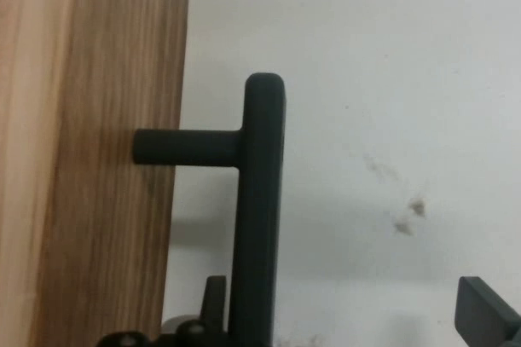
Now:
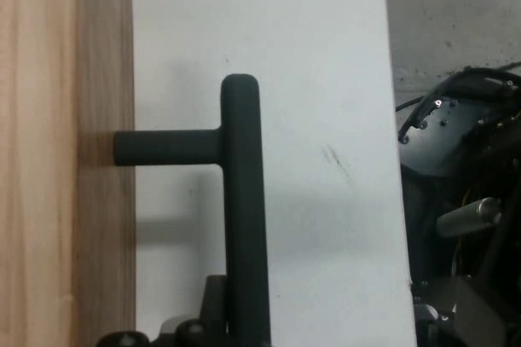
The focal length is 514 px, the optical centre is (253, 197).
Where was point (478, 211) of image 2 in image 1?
out of view
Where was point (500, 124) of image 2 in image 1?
out of view
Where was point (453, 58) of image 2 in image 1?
out of view
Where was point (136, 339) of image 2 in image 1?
on the gripper
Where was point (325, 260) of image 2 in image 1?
out of view
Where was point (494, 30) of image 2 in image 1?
out of view
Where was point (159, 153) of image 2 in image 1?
moved
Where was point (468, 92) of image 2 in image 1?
out of view
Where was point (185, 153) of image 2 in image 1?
moved
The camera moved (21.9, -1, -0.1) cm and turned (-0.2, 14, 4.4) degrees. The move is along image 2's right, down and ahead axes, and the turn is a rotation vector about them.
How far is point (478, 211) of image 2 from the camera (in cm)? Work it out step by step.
In image 1: out of view, so can't triangulate
Depth by eye ≈ 64.1 cm
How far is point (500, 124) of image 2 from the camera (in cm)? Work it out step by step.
In image 1: out of view, so can't triangulate
Depth by eye ≈ 73.6 cm
